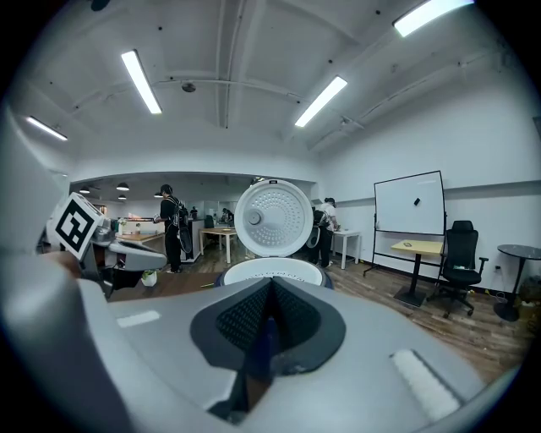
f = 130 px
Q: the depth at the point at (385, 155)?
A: That's 183 centimetres.
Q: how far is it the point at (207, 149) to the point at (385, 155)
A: Approximately 377 centimetres.
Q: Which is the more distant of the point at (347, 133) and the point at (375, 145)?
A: The point at (347, 133) sits farther back.
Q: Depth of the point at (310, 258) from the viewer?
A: Maybe 270 centimetres.
